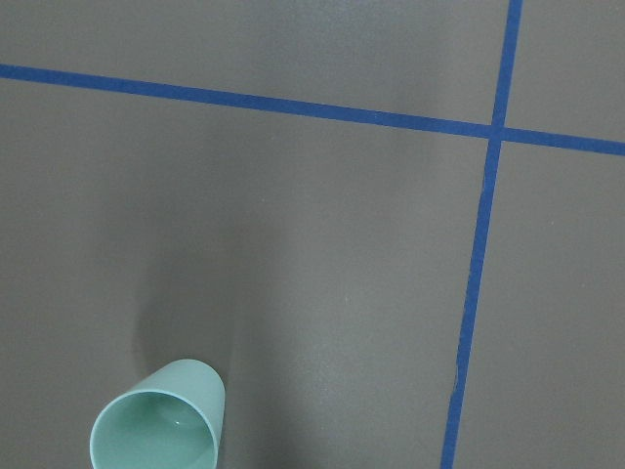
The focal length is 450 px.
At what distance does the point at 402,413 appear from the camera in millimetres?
355

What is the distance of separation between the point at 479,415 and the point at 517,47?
285 millimetres

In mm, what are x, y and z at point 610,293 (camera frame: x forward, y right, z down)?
(350, 232, 47)

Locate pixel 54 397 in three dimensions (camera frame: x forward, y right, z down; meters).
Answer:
(0.351, -0.202, 0.129)

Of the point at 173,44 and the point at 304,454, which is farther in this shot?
the point at 304,454

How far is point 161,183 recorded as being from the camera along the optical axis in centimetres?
34.1

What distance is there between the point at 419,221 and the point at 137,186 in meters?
0.216

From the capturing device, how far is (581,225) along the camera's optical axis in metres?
0.346

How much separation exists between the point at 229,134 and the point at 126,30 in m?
0.107

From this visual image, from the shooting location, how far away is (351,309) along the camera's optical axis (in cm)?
34.9

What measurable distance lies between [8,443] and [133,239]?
192 millimetres

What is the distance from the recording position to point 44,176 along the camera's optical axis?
33.9 cm

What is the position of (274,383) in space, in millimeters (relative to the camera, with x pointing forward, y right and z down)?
(352, -30, 118)

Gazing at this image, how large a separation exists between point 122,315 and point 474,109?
0.310 m

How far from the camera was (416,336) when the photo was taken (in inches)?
13.82

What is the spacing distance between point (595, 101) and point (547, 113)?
3.8 cm

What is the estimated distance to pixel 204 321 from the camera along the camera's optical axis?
348 mm

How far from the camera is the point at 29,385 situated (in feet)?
1.150

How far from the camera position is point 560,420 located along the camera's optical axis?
35.7cm
